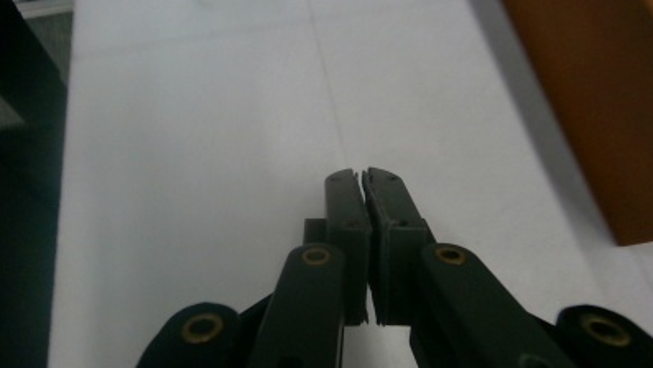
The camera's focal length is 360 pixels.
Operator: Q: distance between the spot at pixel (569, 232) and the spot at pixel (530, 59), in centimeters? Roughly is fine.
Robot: 7 centimeters
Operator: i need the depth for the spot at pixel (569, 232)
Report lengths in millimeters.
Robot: 126 millimeters
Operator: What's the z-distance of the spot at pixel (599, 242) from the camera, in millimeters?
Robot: 125 millimeters
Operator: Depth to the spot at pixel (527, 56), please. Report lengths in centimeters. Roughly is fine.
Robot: 15 centimeters
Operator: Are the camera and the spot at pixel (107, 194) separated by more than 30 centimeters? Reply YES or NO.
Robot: NO
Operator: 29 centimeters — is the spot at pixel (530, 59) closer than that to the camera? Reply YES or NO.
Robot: YES
